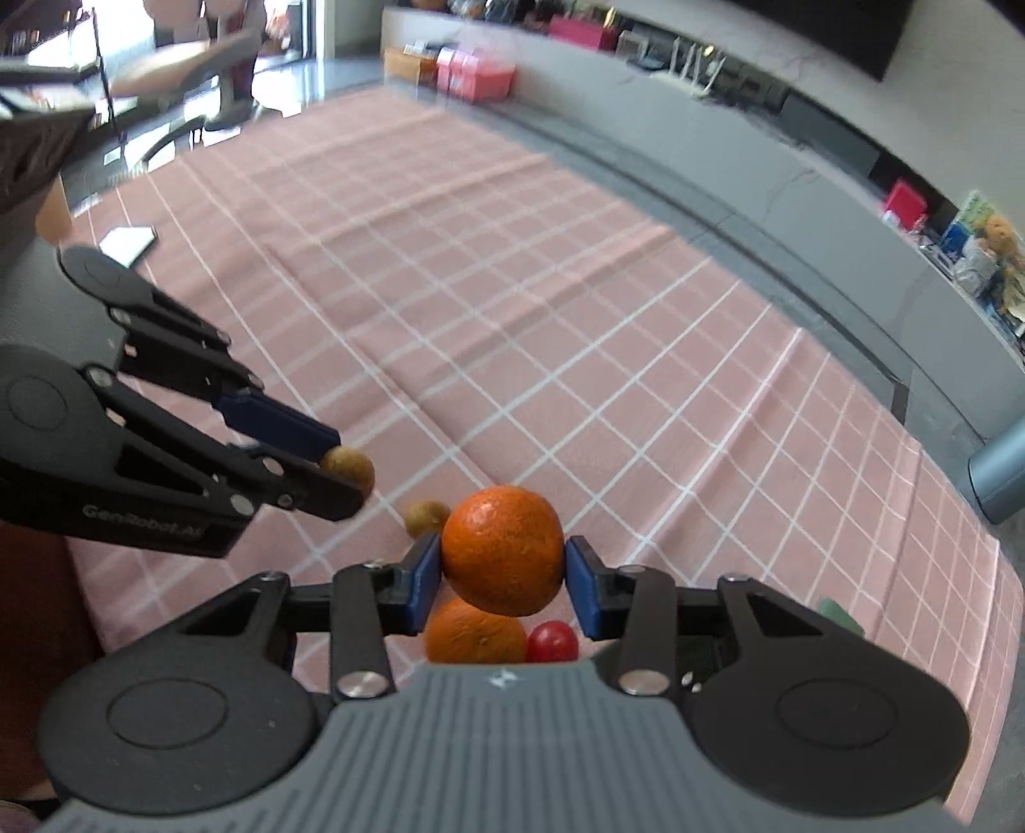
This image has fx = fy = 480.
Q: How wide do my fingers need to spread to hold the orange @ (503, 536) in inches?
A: 1.4
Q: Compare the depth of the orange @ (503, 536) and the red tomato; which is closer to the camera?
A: orange
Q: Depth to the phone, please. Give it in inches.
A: 13.3
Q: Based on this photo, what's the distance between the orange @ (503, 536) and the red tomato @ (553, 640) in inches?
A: 3.8
